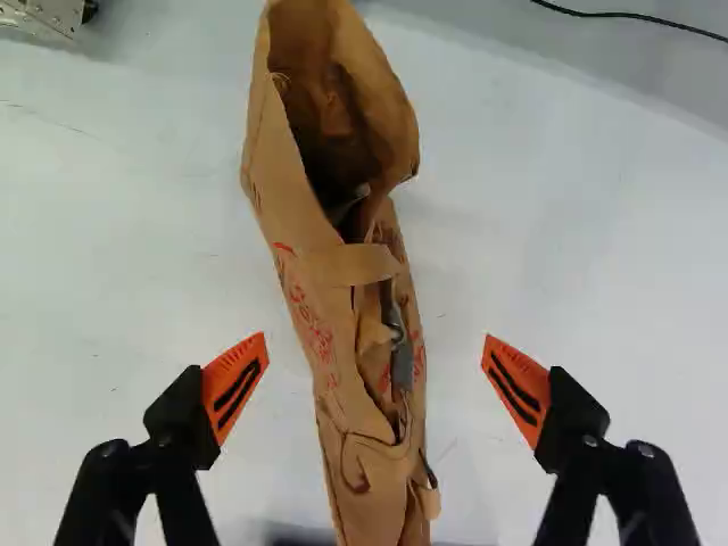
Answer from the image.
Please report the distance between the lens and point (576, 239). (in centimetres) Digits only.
42.6
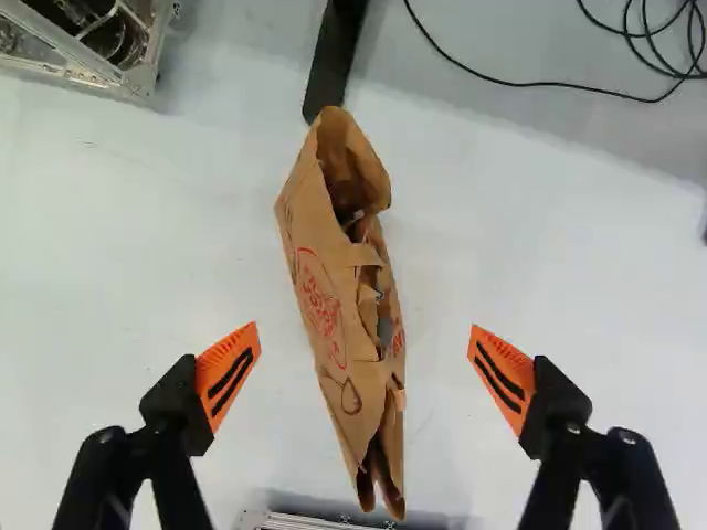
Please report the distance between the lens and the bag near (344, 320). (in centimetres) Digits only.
26.9
